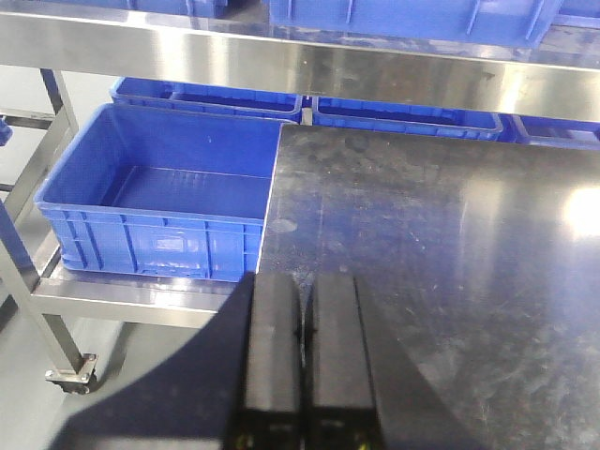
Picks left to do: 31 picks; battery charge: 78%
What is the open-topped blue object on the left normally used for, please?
Storing and carrying items
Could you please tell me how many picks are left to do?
There are 31 picks left to do.
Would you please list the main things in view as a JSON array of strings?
["blue plastic crates", "metal table", "metal shelves", "robot gripper"]
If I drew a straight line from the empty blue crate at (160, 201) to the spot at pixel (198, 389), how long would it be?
As the crow flies, the empty blue crate at (160, 201) to the spot at pixel (198, 389) is 98.8 centimetres.
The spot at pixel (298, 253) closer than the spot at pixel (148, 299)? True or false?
true
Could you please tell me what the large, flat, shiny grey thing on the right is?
It is a metal tabletop.
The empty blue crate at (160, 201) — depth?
The estimated depth of the empty blue crate at (160, 201) from the camera is 102.2 centimetres.
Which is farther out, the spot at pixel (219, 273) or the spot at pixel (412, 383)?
Ranking the spot at pixel (219, 273) and the spot at pixel (412, 383) by depth, the farther comes out as the spot at pixel (219, 273).
